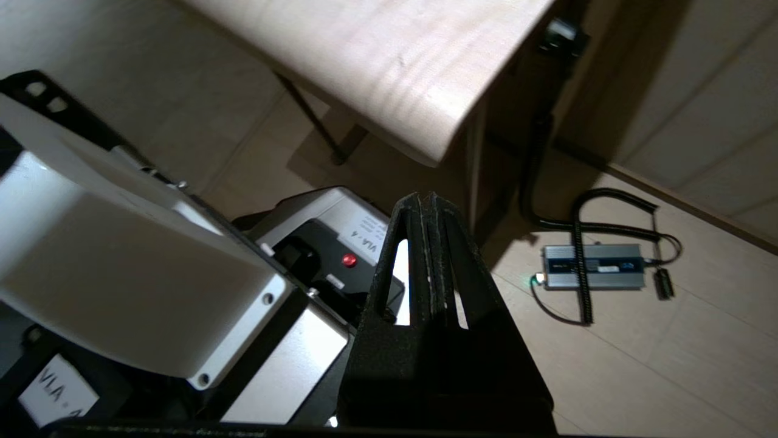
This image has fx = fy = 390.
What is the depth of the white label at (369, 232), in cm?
86.0
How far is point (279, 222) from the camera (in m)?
0.912
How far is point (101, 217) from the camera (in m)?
0.211
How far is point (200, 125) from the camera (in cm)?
143.6
